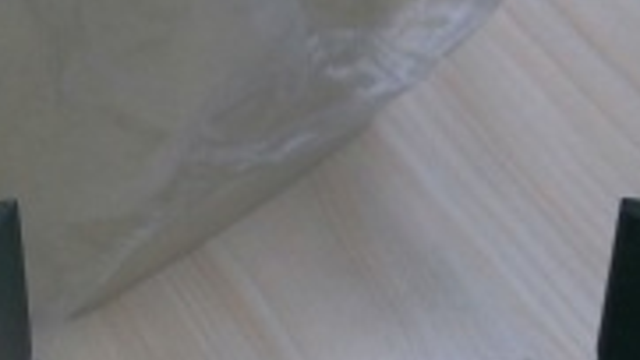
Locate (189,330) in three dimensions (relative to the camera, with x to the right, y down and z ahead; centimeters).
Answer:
(-3.8, 4.3, 21.7)

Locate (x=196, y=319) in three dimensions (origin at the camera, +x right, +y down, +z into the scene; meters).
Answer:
(-0.036, 0.040, 0.219)

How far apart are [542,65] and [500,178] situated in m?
0.046

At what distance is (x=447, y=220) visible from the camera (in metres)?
0.234

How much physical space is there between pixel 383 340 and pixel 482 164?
0.065 m

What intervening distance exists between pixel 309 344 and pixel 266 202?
47 mm

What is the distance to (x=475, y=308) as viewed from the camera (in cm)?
22.0

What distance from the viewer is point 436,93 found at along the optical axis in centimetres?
25.7

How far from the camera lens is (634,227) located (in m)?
0.097

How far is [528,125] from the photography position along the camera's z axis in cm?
25.1

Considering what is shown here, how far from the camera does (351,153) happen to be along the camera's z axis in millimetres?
246

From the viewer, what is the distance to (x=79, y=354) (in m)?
0.213

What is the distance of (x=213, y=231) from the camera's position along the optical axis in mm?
230
